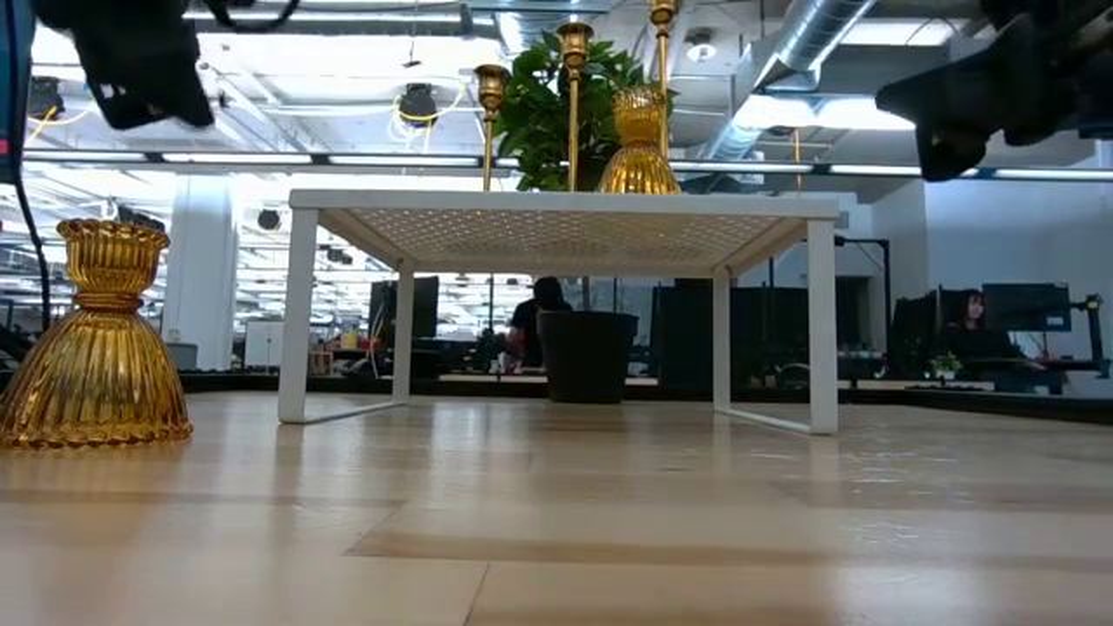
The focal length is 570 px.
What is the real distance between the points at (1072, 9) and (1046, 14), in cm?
2.1
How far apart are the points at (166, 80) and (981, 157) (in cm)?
56.3
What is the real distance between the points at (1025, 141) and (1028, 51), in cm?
7.3
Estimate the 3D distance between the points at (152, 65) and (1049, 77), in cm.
52.8
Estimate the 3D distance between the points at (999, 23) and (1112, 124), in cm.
9.5
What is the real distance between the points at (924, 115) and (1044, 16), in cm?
8.9
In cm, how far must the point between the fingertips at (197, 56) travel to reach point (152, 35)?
2.0
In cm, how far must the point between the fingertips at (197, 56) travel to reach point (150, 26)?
2.1
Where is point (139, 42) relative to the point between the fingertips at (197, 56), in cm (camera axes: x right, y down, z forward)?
-2.8, -0.6, -0.1
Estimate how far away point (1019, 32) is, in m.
0.323
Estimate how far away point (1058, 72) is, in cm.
31.6
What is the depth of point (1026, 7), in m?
0.355
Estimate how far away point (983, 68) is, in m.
0.339
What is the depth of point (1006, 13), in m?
0.369
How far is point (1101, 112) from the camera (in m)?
0.334
